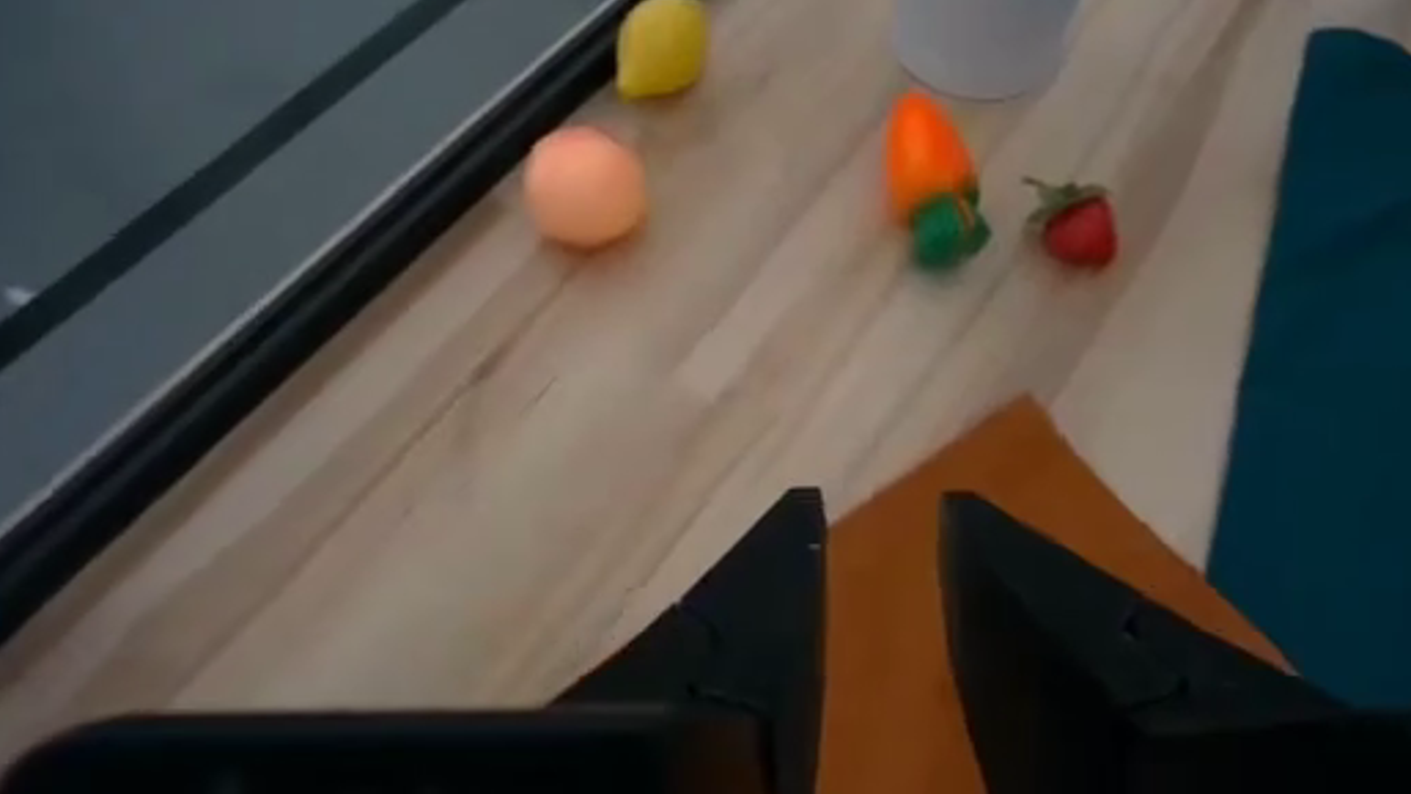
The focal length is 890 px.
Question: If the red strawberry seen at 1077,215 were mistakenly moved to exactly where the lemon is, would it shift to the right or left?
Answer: left

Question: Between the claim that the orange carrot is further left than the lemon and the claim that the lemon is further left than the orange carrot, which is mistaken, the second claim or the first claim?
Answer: the first claim

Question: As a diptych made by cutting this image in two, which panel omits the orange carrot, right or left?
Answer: left

